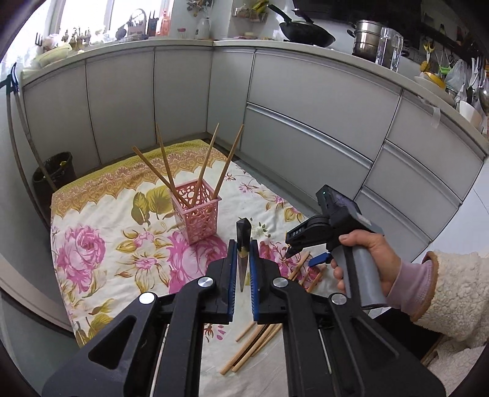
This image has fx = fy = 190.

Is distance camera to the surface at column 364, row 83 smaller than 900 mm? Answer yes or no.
yes
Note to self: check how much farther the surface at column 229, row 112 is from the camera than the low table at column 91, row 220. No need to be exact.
~751 mm
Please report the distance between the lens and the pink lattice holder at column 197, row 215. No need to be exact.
~329 mm
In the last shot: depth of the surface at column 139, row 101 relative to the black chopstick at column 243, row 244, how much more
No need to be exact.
~733 mm
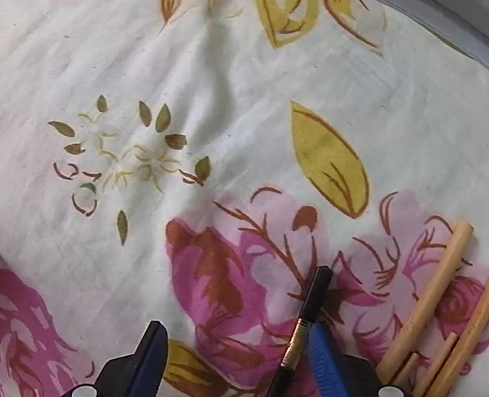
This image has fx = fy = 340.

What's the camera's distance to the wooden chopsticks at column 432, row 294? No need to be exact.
~120 mm
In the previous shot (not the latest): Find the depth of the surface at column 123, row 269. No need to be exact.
~293 mm
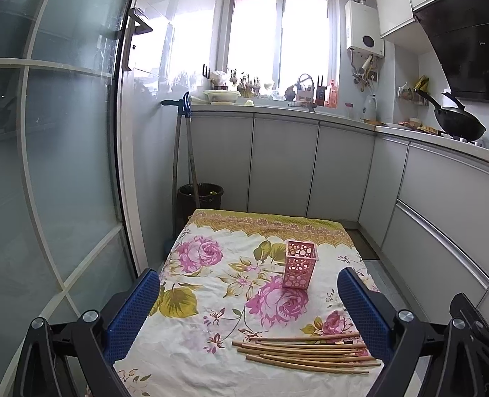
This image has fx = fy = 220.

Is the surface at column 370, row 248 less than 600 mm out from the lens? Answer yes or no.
no
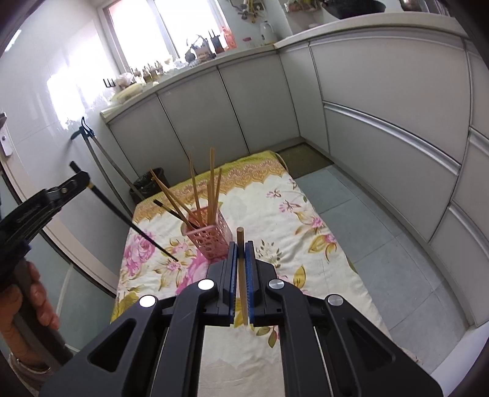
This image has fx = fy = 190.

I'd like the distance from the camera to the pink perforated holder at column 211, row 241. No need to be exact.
~392 mm
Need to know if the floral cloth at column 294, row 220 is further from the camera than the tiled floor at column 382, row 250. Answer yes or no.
no
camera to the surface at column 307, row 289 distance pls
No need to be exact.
~295 mm
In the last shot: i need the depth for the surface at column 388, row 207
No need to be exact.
~632 mm
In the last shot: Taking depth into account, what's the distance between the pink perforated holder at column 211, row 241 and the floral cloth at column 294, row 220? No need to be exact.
~196 mm
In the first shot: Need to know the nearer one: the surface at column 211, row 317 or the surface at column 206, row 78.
the surface at column 211, row 317
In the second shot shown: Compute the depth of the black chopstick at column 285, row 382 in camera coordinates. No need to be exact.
~119 mm
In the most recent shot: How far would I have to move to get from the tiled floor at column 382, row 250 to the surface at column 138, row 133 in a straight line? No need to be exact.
~1458 mm
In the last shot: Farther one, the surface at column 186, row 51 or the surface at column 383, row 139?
the surface at column 186, row 51
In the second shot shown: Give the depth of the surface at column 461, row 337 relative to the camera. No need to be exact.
~116 mm
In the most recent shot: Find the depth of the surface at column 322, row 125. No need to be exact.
~922 mm
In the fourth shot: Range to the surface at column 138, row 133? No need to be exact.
~1046 mm
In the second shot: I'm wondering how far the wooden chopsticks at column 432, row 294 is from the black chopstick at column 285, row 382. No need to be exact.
~70 mm
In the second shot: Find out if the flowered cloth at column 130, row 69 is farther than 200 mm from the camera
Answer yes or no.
no
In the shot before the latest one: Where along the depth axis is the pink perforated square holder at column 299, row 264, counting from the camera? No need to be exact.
~486 mm
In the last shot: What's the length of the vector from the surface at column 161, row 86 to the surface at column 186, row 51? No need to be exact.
~756 mm
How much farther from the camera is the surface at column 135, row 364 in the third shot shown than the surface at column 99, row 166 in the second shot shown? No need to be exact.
127 mm
